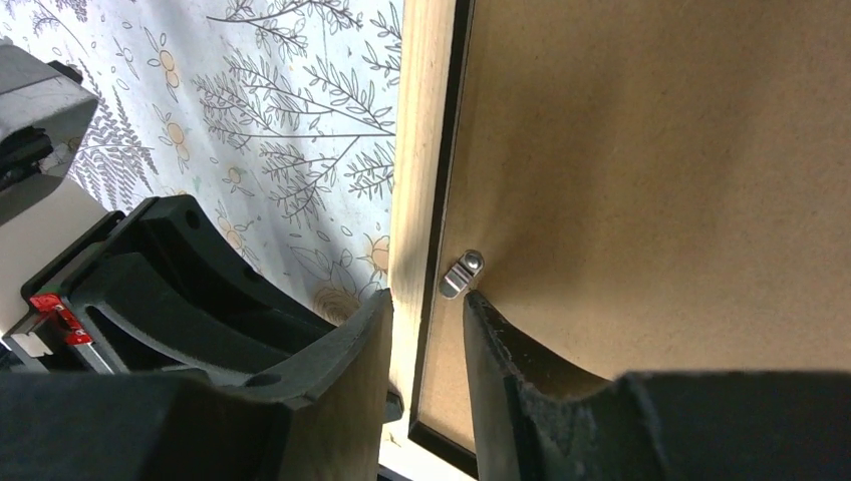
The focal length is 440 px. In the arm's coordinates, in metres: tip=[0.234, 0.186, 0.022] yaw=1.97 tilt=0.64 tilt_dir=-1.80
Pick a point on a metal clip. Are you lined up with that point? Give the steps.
Metal clip: at (465, 270)
Going straight down, the gripper lands at: (442, 283)
Error right in the image ≈ 0.008 m
Error up in the image ≈ 0.007 m
Image right, in the arm's axes = (cos(yaw), sin(yaw)) = (cos(1.97), sin(1.97)) = (-0.389, 0.921)
Image up, in the arm's axes = (-sin(yaw), cos(yaw)) = (-0.921, -0.389)
Move = error right * image right + error up * image up = 0.008 * (-0.389, 0.921) + 0.007 * (-0.921, -0.389) = (-0.010, 0.005) m
New position = tip + move = (0.234, 0.186) + (-0.010, 0.005) = (0.224, 0.191) m
Length of the move = sqrt((-0.010)^2 + 0.005^2) = 0.011 m
Lined up (within 0.02 m)? 0.011 < 0.02, so yes
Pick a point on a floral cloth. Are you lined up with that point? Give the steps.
Floral cloth: at (243, 85)
Going straight down, the gripper lands at: (442, 283)
Error right in the image ≈ -0.100 m
Error up in the image ≈ 0.059 m
Image right, in the arm's axes = (cos(yaw), sin(yaw)) = (cos(1.97), sin(1.97)) = (-0.389, 0.921)
Image up, in the arm's axes = (-sin(yaw), cos(yaw)) = (-0.921, -0.389)
Move = error right * image right + error up * image up = -0.100 * (-0.389, 0.921) + 0.059 * (-0.921, -0.389) = (-0.015, -0.115) m
New position = tip + move = (0.234, 0.186) + (-0.015, -0.115) = (0.219, 0.071) m
Length of the move = sqrt((-0.015)^2 + (-0.115)^2) = 0.116 m
Lined up (within 0.02 m)? 0.116 >= 0.02, so no
